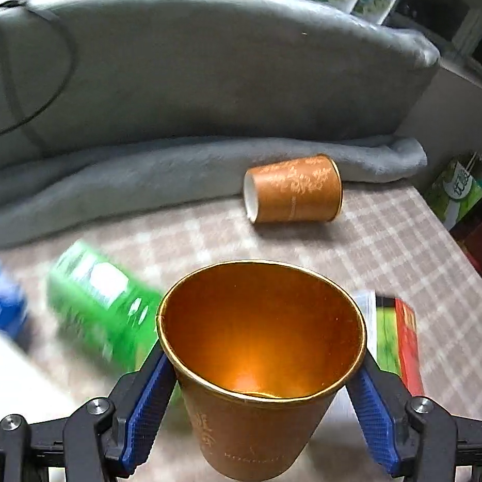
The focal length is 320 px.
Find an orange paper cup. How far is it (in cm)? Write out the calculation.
Pixel: (302, 189)
Endpoints: (292, 160), (293, 220)
Size in the image = √((293 - 292)² + (220 - 160)²) = 60 px
True size ≈ 5.9 cm
Depth = focal length · true size / size in the image = 320 · 5.9 / 60 = 31.5 cm
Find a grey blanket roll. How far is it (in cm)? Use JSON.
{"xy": [38, 198], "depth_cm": 21.8}
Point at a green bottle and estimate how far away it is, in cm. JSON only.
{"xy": [101, 305], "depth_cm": 17.5}
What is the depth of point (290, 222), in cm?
33.4
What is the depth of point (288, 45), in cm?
24.9
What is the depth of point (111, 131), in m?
0.245
